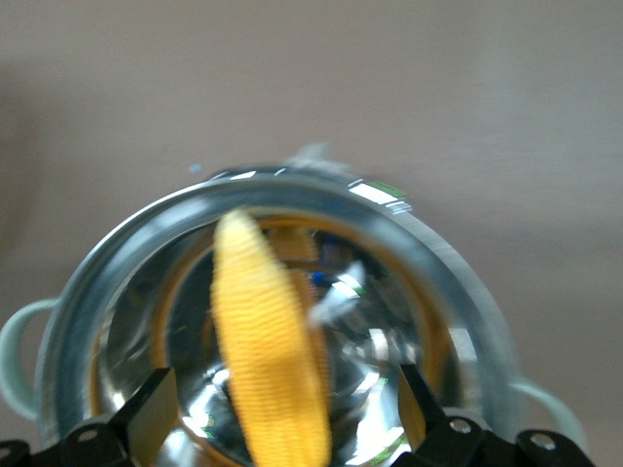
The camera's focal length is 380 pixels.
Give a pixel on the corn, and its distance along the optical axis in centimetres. [268, 350], 18.6 cm
